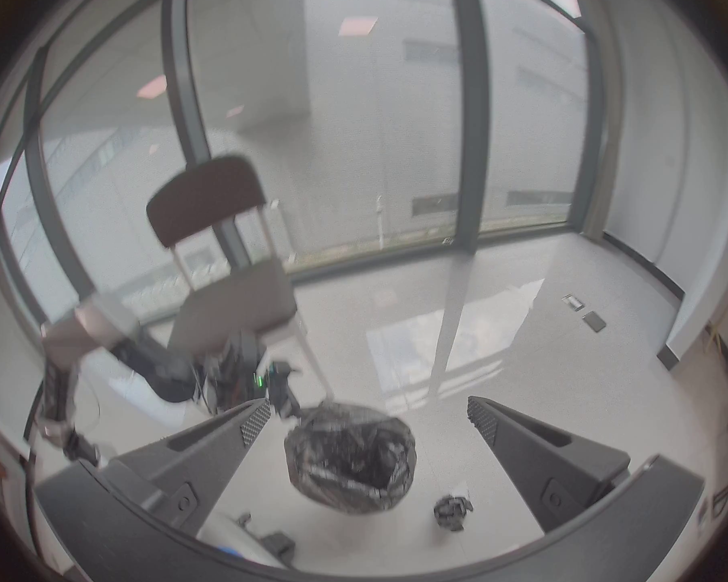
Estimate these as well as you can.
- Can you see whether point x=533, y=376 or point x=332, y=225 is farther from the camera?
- Point x=332, y=225
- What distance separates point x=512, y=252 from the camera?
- 131.1 centimeters
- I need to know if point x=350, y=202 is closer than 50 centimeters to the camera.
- No
